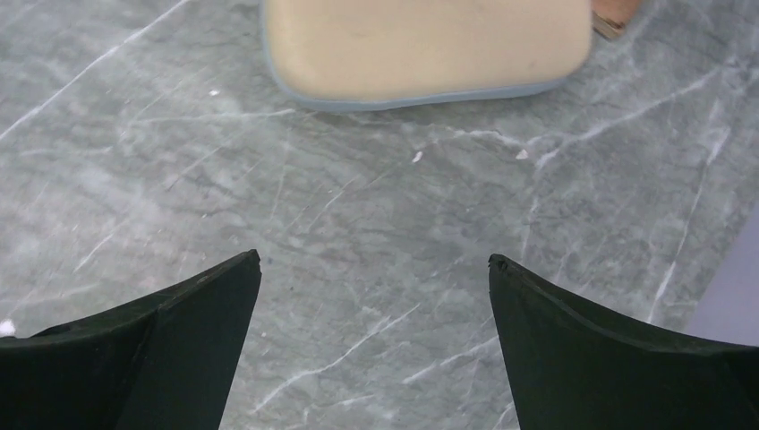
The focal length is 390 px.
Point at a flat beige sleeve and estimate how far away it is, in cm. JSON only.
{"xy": [421, 45], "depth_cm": 19.0}
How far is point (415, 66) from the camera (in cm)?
19.2
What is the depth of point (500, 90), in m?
0.215
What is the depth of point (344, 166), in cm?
24.6
